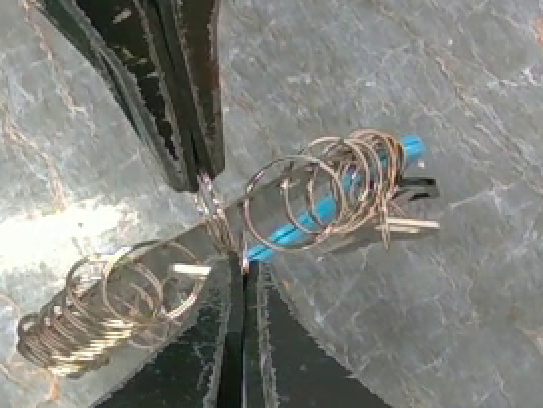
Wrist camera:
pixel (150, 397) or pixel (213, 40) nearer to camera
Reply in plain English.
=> Pretty sure it's pixel (150, 397).
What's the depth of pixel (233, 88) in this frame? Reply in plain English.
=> I'd say 35.3 cm.
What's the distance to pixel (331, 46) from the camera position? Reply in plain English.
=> That's 36.0 cm.
